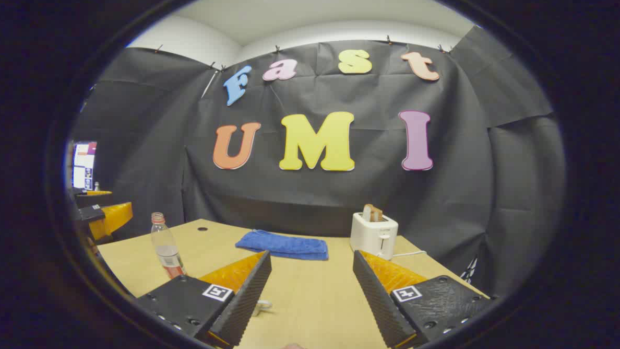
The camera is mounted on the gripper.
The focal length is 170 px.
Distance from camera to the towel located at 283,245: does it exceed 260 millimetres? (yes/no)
Yes.
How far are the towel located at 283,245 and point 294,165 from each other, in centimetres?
40.6 centimetres.
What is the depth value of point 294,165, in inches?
30.9 inches.
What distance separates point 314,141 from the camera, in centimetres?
77.3 centimetres.
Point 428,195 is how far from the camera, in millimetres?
585 millimetres.
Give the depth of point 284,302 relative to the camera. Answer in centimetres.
28.1 centimetres.
